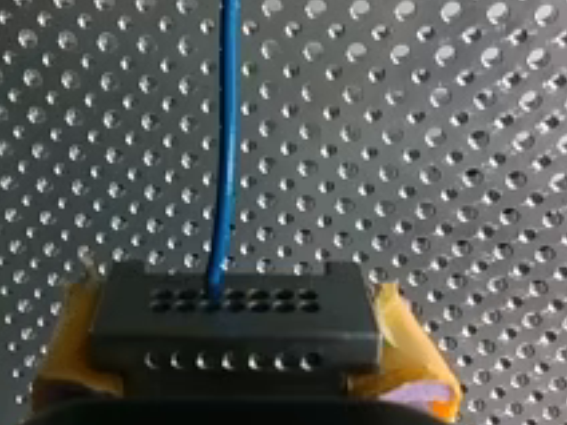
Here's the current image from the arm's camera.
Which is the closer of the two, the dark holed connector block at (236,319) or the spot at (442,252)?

The dark holed connector block at (236,319)

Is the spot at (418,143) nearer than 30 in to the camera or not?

Yes

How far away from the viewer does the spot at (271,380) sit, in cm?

11.6 cm

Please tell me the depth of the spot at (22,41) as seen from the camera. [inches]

15.3 in

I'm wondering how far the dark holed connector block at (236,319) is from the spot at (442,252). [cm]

31.5 cm

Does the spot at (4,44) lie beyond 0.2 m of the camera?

Yes

